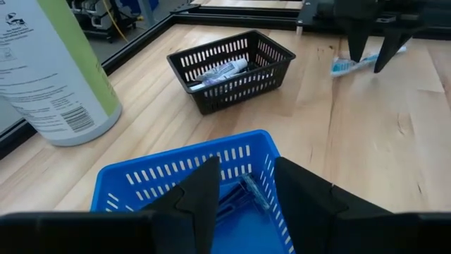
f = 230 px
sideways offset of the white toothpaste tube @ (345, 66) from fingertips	Right: 18 centimeters
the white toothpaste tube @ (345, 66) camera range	36 centimeters
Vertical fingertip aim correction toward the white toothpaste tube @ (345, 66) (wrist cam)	Up
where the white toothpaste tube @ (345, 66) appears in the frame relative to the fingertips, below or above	Above
